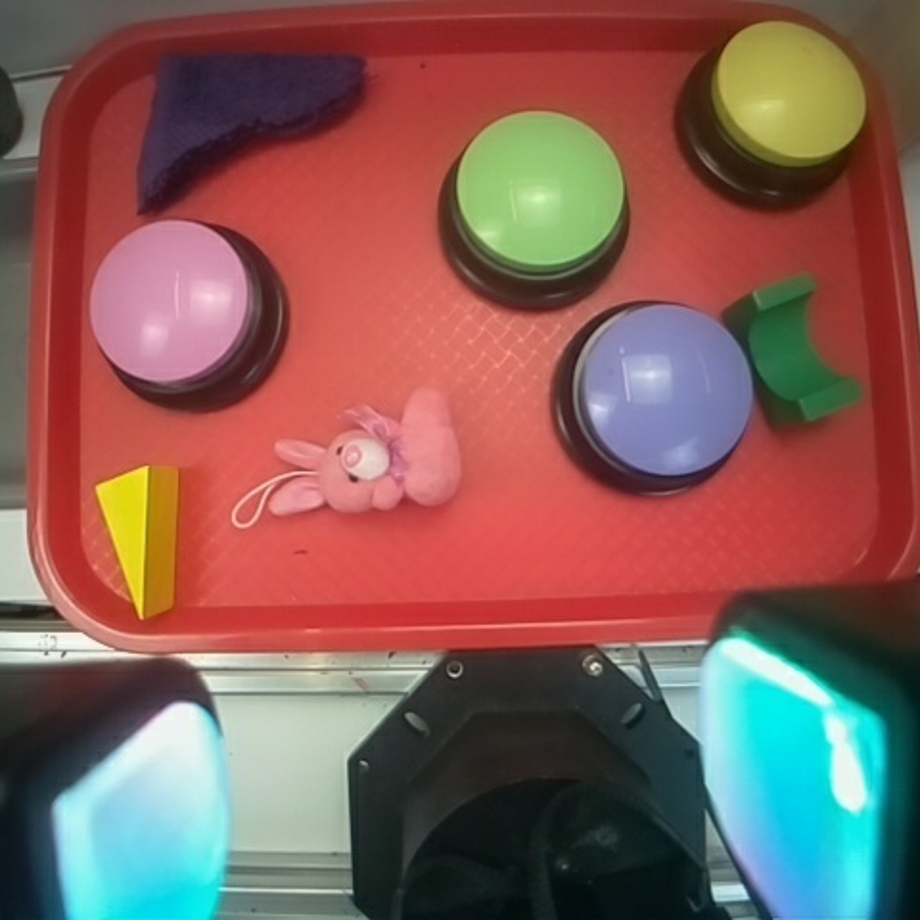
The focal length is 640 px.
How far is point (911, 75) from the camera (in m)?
0.271
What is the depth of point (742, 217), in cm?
30.0
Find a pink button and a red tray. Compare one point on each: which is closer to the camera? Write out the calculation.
Pink button: pixel (171, 288), depth ≈ 25.9 cm
Red tray: pixel (541, 556), depth ≈ 29.3 cm
Depths: 25.9 < 29.3
Answer: pink button
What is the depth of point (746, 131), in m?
0.272
